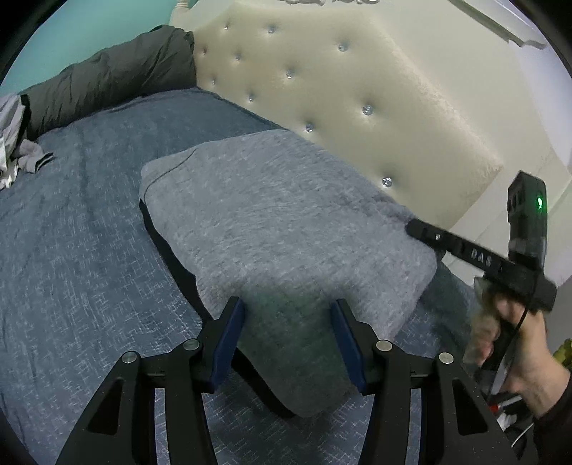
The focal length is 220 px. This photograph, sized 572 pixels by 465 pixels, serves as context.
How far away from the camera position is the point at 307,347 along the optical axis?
11.7 centimetres

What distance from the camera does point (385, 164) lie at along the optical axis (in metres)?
0.340

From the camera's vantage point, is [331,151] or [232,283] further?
[331,151]

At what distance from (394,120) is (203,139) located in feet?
1.101

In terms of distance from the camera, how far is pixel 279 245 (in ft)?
0.496

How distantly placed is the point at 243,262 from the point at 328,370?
0.085 meters

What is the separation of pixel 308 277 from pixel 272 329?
38mm

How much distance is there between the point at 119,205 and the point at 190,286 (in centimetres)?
18.3

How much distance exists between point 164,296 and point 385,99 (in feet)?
1.334

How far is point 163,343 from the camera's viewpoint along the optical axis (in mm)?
161

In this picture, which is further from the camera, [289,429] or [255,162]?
[255,162]

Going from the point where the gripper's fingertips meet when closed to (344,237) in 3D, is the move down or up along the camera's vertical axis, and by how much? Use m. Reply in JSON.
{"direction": "up", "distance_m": 0.041}

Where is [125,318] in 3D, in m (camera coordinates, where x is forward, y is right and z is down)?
(0.162, -0.155, 0.069)

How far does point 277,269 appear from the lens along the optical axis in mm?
138

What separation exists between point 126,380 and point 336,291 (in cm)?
12.1

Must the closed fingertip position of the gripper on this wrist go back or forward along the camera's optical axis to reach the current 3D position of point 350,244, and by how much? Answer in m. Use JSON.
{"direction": "forward", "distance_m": 0.027}

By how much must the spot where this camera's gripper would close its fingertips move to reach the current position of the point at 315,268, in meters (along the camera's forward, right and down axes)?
(0.010, 0.018, -0.020)

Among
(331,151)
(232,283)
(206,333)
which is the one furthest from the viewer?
(331,151)

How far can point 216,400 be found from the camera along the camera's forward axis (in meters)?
0.146

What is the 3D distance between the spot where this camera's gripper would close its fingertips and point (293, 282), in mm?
14

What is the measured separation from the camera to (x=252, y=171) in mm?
209

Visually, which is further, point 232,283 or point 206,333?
point 232,283

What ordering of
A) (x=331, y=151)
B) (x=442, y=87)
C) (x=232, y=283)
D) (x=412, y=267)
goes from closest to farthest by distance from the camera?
(x=232, y=283) → (x=412, y=267) → (x=442, y=87) → (x=331, y=151)

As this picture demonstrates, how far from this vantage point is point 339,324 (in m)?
0.102

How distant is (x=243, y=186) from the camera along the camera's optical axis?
195mm

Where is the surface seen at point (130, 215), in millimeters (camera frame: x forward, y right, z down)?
(233, -203, -40)

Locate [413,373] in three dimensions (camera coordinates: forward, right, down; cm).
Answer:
(6.2, 4.6, 4.7)
